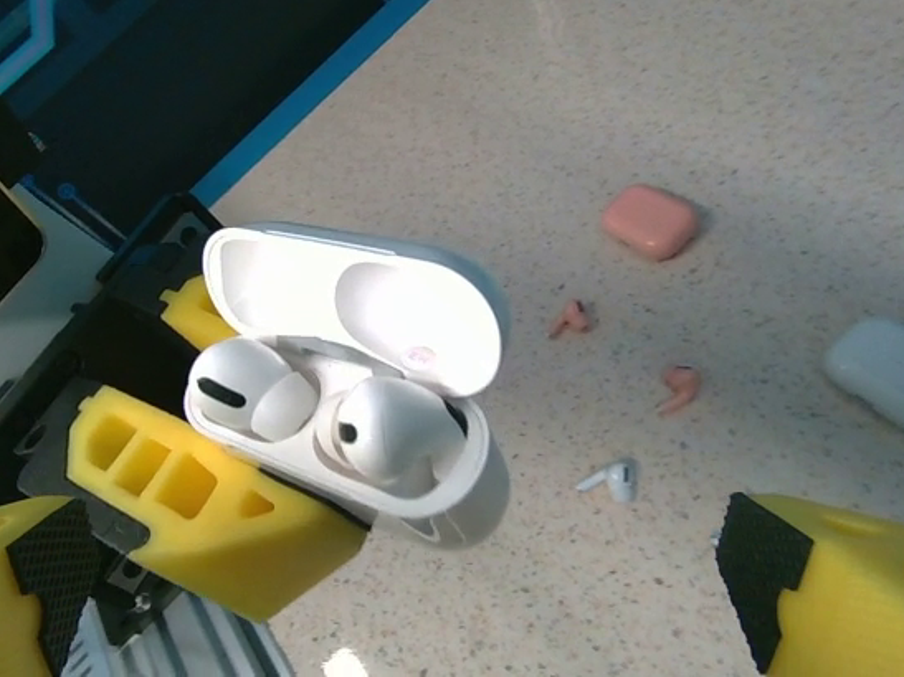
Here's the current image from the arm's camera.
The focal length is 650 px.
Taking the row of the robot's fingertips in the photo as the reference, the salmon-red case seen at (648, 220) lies above it.
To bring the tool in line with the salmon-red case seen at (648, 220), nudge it right.
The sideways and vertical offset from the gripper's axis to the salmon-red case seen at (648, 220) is 17 centimeters to the right and 8 centimeters down.
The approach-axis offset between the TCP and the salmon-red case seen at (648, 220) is 34 centimeters.
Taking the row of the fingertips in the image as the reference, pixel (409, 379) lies above it.
